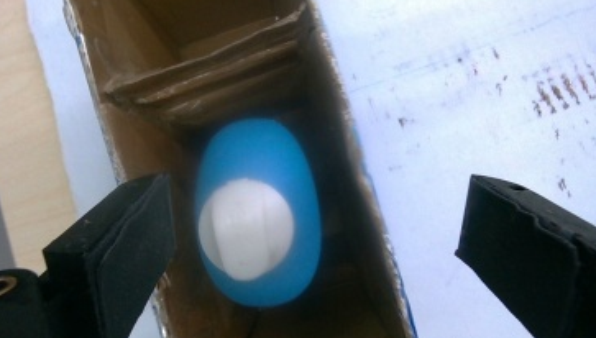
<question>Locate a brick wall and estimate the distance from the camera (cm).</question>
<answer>I don't see a brick wall.</answer>
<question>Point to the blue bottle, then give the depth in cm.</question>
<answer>(258, 212), 12 centimeters</answer>
